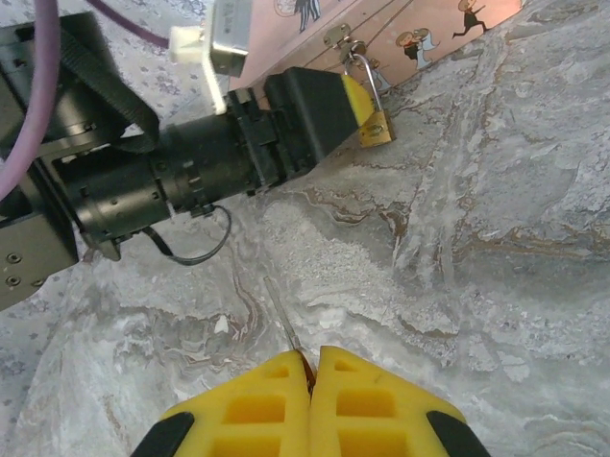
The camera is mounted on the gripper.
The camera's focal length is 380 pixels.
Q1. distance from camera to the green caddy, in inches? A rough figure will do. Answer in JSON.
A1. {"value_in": null}

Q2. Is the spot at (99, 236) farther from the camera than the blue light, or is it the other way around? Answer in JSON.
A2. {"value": null}

